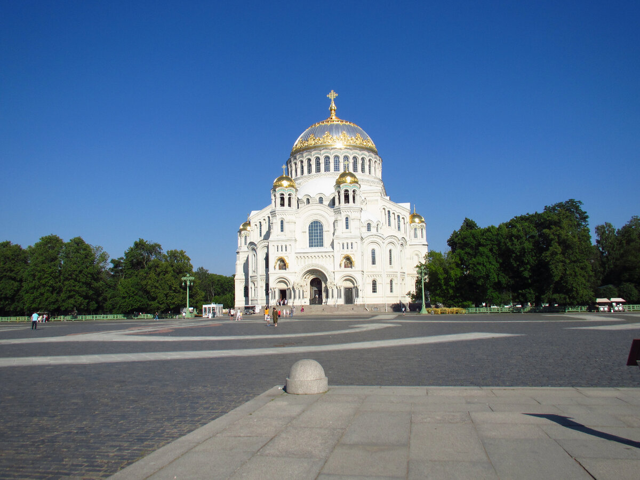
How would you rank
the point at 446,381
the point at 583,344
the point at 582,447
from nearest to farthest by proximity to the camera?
1. the point at 582,447
2. the point at 446,381
3. the point at 583,344

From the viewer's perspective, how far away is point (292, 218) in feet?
210

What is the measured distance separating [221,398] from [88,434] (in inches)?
99.1

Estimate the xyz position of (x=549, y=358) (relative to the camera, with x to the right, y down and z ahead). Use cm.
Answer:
(629, 324, 1342)

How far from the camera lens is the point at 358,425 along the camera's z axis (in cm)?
644

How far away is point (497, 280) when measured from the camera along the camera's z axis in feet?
164

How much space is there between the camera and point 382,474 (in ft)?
15.4

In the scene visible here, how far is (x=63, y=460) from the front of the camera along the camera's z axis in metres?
5.58

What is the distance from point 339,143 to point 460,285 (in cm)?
2937

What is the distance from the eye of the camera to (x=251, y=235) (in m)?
72.1

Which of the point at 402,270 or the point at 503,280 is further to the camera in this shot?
the point at 402,270

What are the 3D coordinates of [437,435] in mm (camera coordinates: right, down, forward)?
(1419, 2370, 5926)

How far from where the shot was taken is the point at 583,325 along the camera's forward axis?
26.9 m

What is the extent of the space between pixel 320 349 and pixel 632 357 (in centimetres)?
1172

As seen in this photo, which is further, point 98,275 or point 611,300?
point 98,275

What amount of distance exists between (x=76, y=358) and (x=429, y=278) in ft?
160

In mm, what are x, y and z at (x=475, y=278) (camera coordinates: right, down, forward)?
(16193, 3972, 50906)

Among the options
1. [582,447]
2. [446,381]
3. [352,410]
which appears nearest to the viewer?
[582,447]

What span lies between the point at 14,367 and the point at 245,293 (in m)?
57.2

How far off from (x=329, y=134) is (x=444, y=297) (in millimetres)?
31278

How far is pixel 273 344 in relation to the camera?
18.8 metres

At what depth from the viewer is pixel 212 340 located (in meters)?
21.9

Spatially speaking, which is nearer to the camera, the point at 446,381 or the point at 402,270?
the point at 446,381
